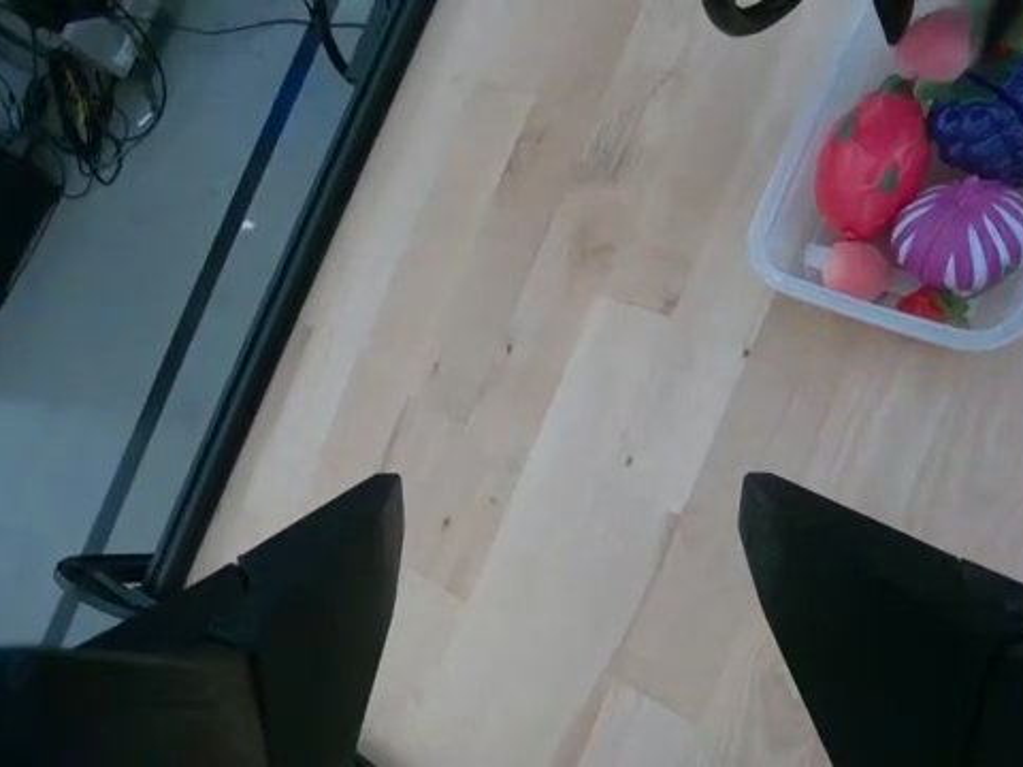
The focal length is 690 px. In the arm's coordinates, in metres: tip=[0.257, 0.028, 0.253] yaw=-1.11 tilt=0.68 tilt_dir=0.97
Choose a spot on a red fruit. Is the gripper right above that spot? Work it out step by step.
Red fruit: at (877, 150)
Spot straight below the gripper: (729, 537)
Error right in the image: about 0.082 m
Error up in the image: about 0.169 m
Image right, in the arm's axes = (cos(yaw), sin(yaw)) = (cos(-1.11), sin(-1.11)) = (0.445, -0.896)
Image up, in the arm's axes = (-sin(yaw), cos(yaw)) = (0.896, 0.445)
Move = error right * image right + error up * image up = 0.082 * (0.445, -0.896) + 0.169 * (0.896, 0.445) = (0.188, 0.002) m
Goal = tip + move = (0.257, 0.028) + (0.188, 0.002) = (0.445, 0.030) m
Distance to move = sqrt(0.188^2 + 0.002^2) = 0.188 m
Lined up (within 0.02 m)? 0.188 >= 0.02, so no
